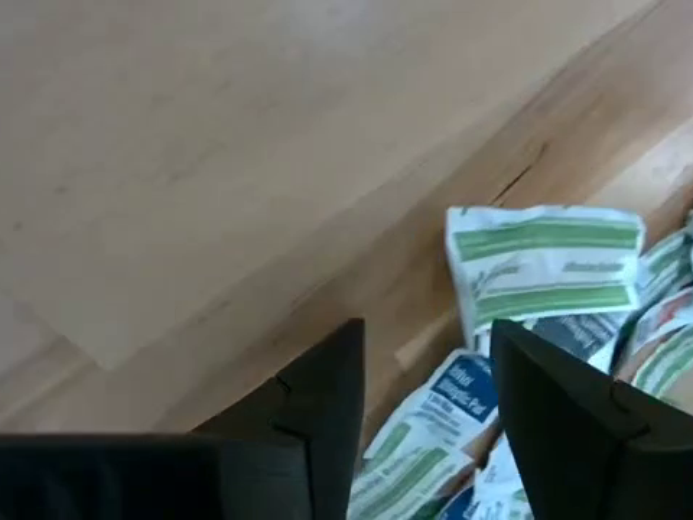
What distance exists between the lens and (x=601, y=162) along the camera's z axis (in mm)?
126

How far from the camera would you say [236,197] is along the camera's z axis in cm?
8.3

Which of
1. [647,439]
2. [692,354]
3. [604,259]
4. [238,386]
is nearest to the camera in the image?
[647,439]

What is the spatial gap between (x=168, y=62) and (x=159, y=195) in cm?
2.0

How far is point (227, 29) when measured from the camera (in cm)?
7.1

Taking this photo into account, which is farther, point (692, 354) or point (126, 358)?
point (692, 354)

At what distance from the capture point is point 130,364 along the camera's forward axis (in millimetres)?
88

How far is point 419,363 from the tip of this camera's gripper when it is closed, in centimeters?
1.9

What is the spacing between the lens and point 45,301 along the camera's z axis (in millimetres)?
76

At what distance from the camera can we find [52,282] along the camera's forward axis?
2.98 inches

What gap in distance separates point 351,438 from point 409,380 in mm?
41

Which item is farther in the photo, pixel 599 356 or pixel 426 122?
pixel 599 356

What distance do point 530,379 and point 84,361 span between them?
0.252ft

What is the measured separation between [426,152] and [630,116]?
70mm

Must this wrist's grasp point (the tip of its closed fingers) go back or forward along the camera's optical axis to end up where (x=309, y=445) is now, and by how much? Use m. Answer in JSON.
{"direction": "back", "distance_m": 0.049}

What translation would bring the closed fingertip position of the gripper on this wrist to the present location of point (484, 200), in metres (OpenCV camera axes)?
(0.014, -0.034, 0.003)

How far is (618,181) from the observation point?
0.439 ft

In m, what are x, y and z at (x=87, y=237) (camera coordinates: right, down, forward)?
(-0.040, -0.003, 0.075)

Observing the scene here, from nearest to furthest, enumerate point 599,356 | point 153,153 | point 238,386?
point 153,153, point 238,386, point 599,356

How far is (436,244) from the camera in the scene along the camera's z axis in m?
0.110

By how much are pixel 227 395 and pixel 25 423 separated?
34 mm

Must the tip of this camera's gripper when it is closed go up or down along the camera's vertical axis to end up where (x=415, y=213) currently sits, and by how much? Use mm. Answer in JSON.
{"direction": "up", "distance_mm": 30}

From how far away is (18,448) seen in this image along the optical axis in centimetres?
3.6

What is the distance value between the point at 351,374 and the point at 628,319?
13.1 centimetres

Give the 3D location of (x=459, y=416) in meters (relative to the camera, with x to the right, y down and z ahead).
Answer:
(0.034, 0.047, 0.139)

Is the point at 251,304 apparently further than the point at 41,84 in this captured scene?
Yes

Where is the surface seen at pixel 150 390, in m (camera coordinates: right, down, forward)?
(-0.037, 0.025, 0.092)
